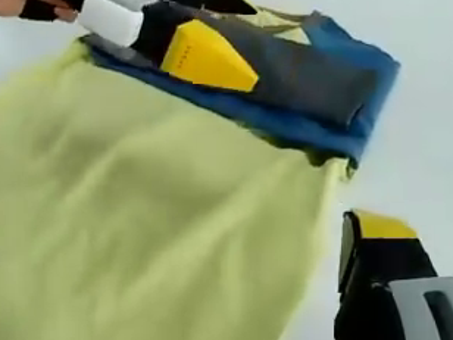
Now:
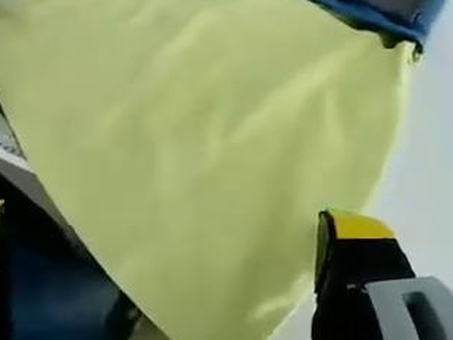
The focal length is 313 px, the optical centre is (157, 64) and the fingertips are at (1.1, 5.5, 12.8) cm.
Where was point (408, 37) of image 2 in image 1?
[339, 153]
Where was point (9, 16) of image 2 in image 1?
out of view
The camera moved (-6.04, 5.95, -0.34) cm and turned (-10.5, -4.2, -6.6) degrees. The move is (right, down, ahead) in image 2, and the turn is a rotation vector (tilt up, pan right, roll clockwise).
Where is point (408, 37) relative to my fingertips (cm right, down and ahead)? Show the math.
Match in image 1: (339, 153)
Lens distortion: too large to triangulate
Depth by eye: about 18.3 cm
Right of the camera: about 19.3 cm
Down from the camera: about -2.1 cm
Offset = (right, down, depth) - fingertips = (19.3, -2.1, 18.3) - (1.1, 5.5, 12.8) = (18.2, -7.6, 5.5) cm
Would the fingertips close on that exact spot? no
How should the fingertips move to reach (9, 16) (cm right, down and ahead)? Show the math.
Match in image 1: out of view, so can't triangulate
Depth by eye: about 30.2 cm
Right of the camera: about -15.7 cm
Down from the camera: about -5.0 cm
Offset = (right, down, depth) - fingertips = (-15.7, -5.0, 30.2) - (1.1, 5.5, 12.8) = (-16.8, -10.5, 17.4) cm
Would the fingertips close on that exact spot? no
